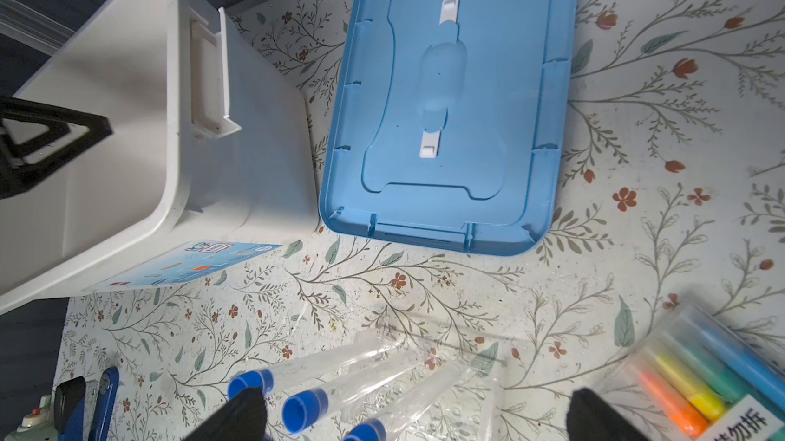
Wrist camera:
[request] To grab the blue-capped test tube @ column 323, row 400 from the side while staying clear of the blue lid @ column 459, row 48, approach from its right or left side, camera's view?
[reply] Left.
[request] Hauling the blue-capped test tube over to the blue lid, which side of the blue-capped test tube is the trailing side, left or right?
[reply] Left.
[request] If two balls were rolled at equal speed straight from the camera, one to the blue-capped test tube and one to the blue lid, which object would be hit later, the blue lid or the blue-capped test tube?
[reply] The blue lid.
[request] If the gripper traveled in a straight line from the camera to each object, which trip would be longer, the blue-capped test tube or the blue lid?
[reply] The blue lid.
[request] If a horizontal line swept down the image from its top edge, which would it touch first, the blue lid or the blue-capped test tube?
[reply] The blue lid.
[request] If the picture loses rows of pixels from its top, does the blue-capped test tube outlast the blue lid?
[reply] Yes.
